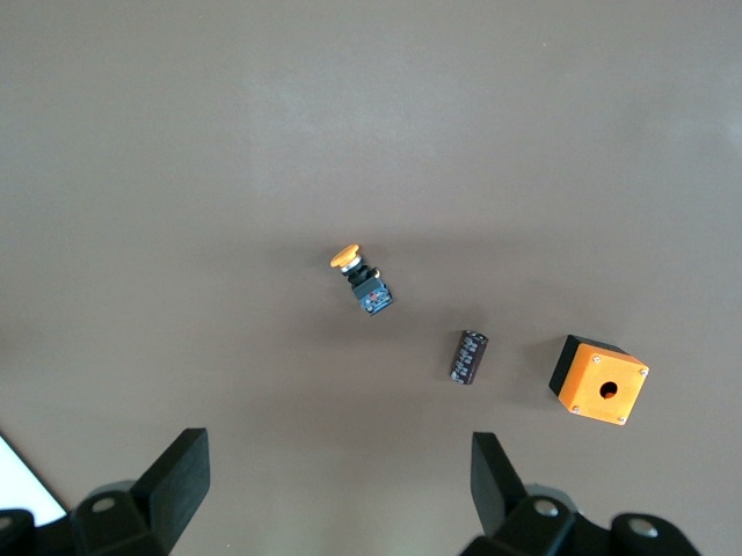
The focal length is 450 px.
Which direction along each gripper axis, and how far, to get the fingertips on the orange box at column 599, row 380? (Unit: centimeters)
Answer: You'd move 27.6 cm right, 9.8 cm down and 34.1 cm forward.
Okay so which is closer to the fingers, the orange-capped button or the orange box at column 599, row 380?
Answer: The answer is the orange-capped button.
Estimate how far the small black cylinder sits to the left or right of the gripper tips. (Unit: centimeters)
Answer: Roughly 12.9 cm right.
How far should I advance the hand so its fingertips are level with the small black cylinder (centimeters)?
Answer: Approximately 37.2 cm.
